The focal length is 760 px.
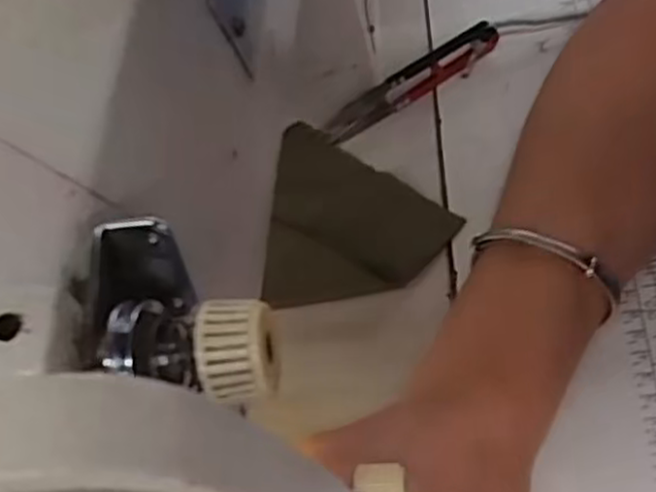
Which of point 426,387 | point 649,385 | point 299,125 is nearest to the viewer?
point 426,387

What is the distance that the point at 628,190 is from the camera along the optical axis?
0.948ft

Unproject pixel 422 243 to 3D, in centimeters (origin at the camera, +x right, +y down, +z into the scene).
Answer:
(4.5, -0.1, 36.0)

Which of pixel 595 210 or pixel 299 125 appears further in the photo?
pixel 299 125

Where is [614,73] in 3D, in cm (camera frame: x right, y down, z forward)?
(11.2, -6.8, 29.4)

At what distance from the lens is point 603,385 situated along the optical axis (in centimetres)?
30.7

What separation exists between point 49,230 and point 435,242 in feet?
0.847

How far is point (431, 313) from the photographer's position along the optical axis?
348 mm

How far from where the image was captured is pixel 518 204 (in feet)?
0.986

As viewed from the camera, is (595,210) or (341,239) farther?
(341,239)

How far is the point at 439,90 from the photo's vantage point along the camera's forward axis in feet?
1.350

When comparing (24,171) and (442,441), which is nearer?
(24,171)

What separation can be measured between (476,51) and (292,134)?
4.37 inches

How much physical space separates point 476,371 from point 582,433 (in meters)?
0.064

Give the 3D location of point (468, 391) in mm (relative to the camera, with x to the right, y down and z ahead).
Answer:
(50, 52, 264)

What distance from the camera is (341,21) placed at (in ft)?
1.195

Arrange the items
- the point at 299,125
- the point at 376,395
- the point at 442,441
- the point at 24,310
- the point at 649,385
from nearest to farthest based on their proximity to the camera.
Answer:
the point at 24,310 → the point at 442,441 → the point at 649,385 → the point at 376,395 → the point at 299,125

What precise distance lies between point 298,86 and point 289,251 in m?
0.079

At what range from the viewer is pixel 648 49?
0.297 m

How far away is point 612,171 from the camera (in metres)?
0.288

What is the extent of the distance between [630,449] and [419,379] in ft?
0.305

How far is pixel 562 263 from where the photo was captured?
0.914ft

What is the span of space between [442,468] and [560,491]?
82 millimetres
